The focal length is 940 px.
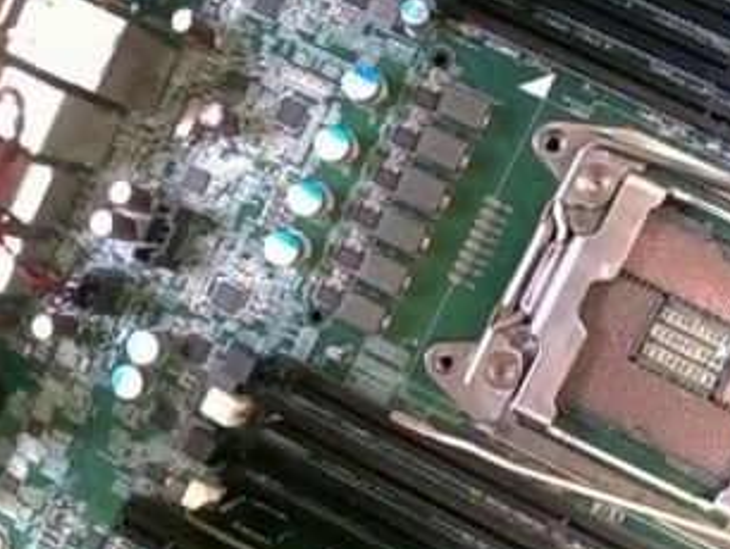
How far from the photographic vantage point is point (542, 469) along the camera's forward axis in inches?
8.27

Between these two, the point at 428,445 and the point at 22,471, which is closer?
the point at 428,445

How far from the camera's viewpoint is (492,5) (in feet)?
0.70

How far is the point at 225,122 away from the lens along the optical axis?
220 mm

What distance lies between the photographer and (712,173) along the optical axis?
0.661 feet

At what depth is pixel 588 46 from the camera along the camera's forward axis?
208 mm

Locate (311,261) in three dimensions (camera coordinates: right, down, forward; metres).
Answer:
(-0.012, -0.003, 0.223)

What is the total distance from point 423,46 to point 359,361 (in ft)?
0.24

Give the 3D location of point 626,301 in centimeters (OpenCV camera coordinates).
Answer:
(5.8, 0.6, 20.6)

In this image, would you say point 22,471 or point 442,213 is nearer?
point 442,213

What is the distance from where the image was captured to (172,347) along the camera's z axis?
0.754 feet

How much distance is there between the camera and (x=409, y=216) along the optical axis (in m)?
0.21

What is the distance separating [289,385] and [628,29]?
0.360 feet

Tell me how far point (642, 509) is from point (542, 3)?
11.4 centimetres

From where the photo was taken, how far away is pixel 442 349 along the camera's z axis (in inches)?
8.45

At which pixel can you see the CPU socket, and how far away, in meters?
(700,354), 0.204 meters

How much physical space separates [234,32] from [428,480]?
0.378 ft

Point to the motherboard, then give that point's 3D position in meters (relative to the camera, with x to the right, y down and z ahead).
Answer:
(344, 194), at (-0.004, -0.018, 0.222)
